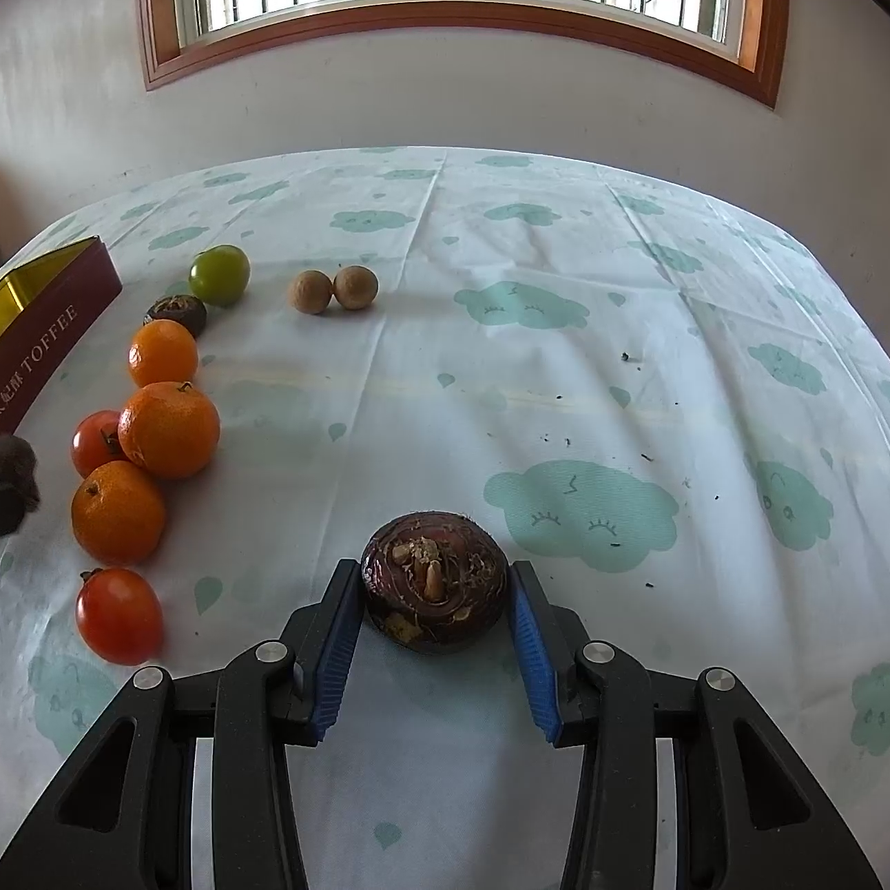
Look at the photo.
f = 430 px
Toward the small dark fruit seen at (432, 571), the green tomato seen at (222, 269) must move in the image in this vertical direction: down.
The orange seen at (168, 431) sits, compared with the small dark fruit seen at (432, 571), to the left in the photo.
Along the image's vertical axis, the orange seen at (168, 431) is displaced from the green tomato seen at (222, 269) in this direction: down.
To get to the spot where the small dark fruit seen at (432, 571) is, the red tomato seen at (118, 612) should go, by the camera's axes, 0.09 m to the right, 0.02 m up and 0.01 m forward.
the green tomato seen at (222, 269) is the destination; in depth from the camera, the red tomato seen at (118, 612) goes farther
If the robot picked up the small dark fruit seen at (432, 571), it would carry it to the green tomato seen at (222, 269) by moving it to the left in the frame.
